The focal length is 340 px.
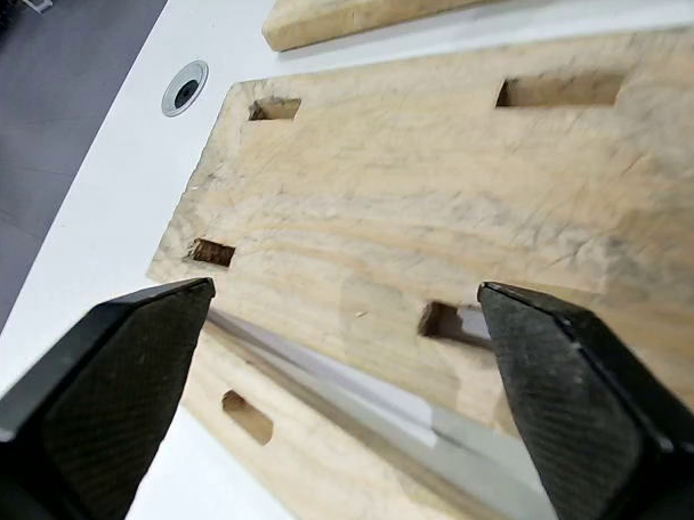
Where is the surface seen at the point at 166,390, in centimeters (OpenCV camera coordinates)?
(-3.9, 2.8, 7.5)

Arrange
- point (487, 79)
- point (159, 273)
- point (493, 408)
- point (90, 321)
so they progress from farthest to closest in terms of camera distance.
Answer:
point (159, 273)
point (487, 79)
point (493, 408)
point (90, 321)

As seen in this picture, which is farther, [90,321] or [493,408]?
[493,408]

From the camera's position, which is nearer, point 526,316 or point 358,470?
point 526,316

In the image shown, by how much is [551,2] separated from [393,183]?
12.3cm

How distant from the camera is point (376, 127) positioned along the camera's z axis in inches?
6.23

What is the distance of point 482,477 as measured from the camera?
0.375ft

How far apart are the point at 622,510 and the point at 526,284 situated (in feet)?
0.21

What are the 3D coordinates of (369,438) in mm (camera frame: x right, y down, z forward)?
(8, 63, 119)

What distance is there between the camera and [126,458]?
0.204 feet

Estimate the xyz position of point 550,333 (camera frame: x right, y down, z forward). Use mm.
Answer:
(38, 14, 63)

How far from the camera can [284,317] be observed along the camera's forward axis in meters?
0.15

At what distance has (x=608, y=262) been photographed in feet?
0.31

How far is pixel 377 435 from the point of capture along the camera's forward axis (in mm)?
122

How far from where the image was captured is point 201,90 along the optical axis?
32.3cm

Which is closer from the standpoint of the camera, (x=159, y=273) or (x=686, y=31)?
(x=686, y=31)

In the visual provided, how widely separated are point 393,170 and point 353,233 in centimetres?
3.1

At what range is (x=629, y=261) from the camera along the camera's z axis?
0.09 m

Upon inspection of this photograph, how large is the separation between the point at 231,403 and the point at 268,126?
15.0cm

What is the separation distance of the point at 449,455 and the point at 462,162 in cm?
10.7

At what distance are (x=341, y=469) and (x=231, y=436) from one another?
57 mm

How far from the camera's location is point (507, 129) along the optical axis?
124 millimetres

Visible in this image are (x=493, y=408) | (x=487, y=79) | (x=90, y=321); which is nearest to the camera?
(x=90, y=321)
